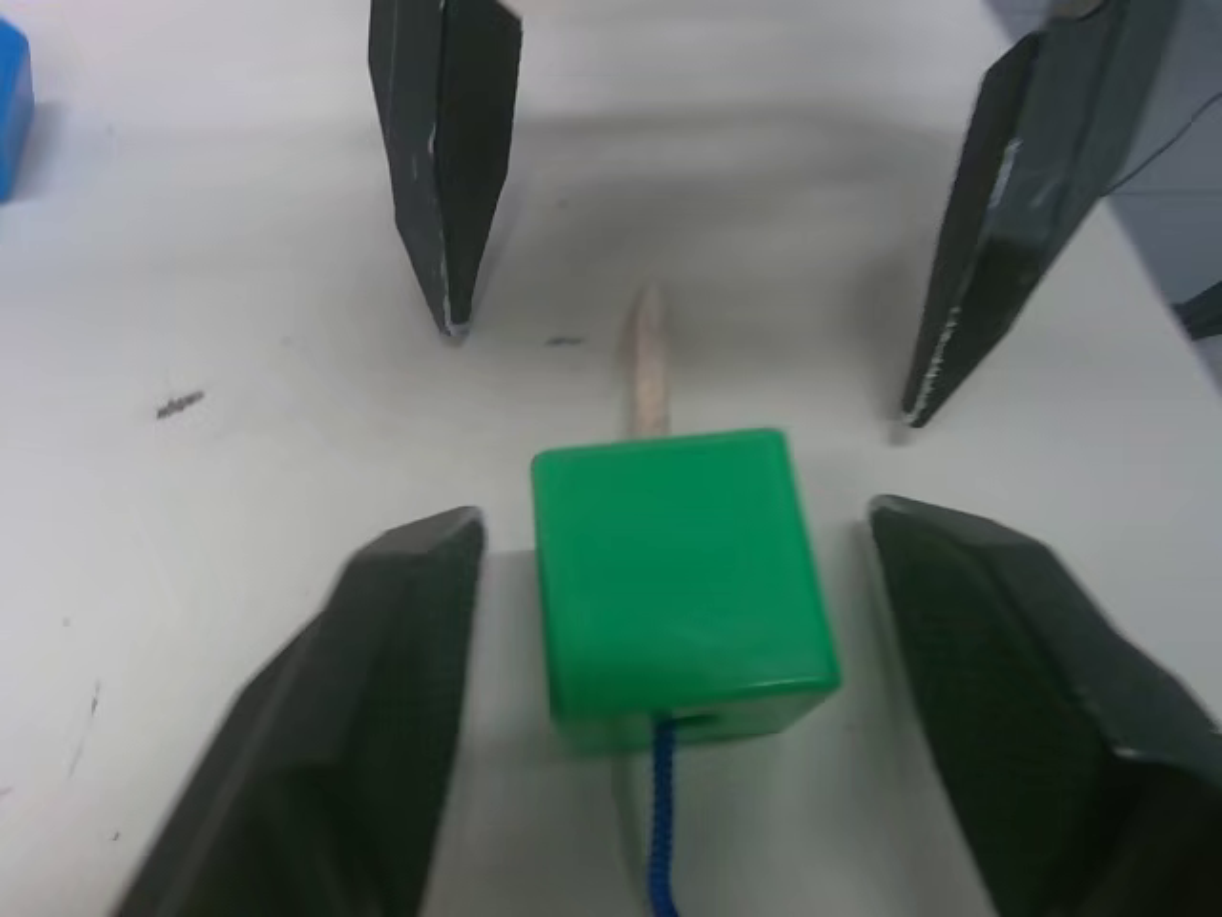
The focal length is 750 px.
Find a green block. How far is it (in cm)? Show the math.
Pixel: (678, 570)
Endpoints: (545, 605), (814, 574)
Size in pixels = sqrt((814 - 545)^2 + (605 - 574)^2) = 271 px
Actual size: about 2.9 cm
Depth = focal length * actual size / size in pixels = 750 * 2.9 / 271 = 8.0 cm
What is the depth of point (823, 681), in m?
0.07
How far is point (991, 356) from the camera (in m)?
0.12
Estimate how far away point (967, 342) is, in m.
0.10
